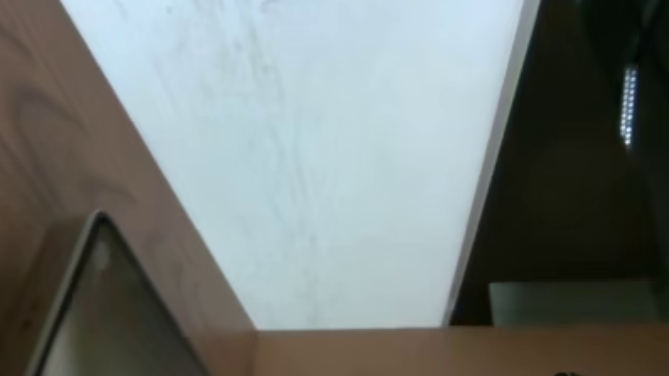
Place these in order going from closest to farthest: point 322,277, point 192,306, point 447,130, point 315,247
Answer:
point 447,130
point 192,306
point 315,247
point 322,277

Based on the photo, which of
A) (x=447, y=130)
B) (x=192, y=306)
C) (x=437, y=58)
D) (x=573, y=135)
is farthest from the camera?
(x=573, y=135)

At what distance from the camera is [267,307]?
3.242ft

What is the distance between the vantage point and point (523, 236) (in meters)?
2.155

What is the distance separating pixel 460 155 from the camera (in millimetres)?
601

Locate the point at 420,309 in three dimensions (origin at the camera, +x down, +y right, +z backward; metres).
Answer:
(0.215, 0.150, -0.975)

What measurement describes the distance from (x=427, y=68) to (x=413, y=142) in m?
0.106

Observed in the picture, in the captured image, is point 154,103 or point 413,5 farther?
point 154,103

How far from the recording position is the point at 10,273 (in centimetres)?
34.7

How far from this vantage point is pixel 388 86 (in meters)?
0.510

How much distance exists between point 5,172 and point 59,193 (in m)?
0.065

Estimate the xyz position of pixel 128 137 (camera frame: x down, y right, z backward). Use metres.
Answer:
(-0.051, -0.208, -0.541)

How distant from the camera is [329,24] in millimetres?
450

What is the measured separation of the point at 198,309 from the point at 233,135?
28.7cm

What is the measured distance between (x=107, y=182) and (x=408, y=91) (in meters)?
0.291

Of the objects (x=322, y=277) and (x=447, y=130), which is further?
(x=322, y=277)

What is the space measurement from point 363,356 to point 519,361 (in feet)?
0.913

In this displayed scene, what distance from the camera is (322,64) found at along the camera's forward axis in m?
0.488

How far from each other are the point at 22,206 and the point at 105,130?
14.4 cm

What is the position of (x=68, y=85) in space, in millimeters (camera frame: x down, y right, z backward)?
(-83, -215, -428)

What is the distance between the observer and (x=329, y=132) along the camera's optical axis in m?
0.569

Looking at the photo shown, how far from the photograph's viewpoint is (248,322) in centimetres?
102.7
